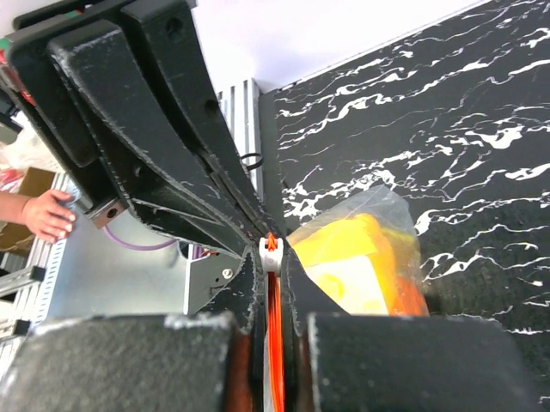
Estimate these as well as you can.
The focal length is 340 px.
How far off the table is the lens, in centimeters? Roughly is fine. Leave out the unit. 39
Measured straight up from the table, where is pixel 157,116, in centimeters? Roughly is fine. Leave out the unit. 33
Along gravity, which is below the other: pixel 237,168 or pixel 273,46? pixel 273,46
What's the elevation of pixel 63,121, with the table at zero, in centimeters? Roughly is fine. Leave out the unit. 35
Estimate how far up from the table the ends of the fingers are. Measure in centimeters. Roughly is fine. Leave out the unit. 27
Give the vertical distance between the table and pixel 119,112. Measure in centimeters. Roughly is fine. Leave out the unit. 34
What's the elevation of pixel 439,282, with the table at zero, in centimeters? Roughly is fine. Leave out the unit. 0
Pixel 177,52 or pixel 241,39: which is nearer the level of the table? pixel 241,39
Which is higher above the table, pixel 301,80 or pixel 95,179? pixel 95,179
